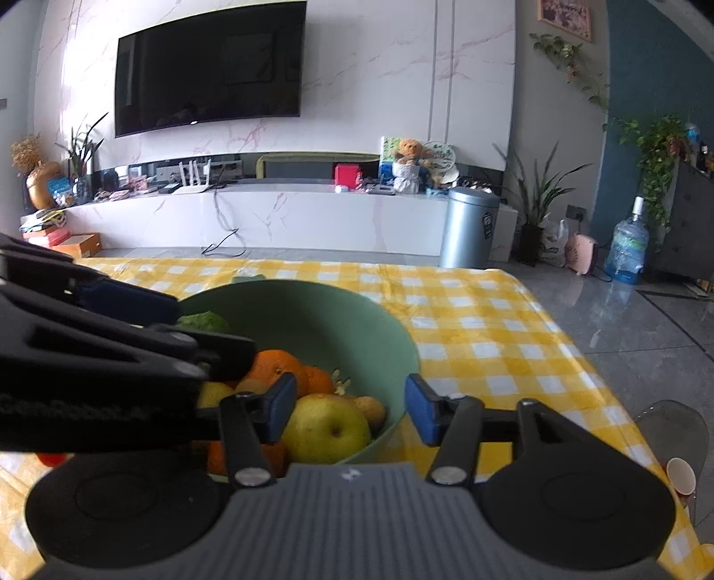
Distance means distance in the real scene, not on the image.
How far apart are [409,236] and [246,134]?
109.3 centimetres

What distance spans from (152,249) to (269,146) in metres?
0.903

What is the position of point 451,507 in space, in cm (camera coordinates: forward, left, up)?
(4.6, -1.6, -3.4)

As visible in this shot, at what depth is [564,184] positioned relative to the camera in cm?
179.1

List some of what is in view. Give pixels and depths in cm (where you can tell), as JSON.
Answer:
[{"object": "small brown fruit", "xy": [371, 411]}, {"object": "yellow-green apple", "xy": [326, 428], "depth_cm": 17.3}, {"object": "paper cup", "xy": [681, 475]}, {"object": "small red fruit", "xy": [51, 458]}]

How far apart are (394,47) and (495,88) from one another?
627 mm

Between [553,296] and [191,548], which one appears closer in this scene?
[191,548]

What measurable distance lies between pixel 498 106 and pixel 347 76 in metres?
0.893

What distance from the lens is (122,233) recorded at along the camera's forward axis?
1.666 m

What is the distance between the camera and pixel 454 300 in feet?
1.464

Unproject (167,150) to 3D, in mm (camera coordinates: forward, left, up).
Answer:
(1691, 1143, 929)

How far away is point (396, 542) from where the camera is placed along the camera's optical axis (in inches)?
1.51

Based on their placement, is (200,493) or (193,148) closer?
(200,493)

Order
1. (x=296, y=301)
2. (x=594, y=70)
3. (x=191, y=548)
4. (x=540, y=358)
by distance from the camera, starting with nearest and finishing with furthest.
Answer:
(x=191, y=548), (x=296, y=301), (x=540, y=358), (x=594, y=70)

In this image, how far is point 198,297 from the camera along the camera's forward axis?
25.9 centimetres

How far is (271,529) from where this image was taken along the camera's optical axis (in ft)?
0.130

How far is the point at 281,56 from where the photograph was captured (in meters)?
1.388

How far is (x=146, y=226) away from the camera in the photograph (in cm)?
165.3
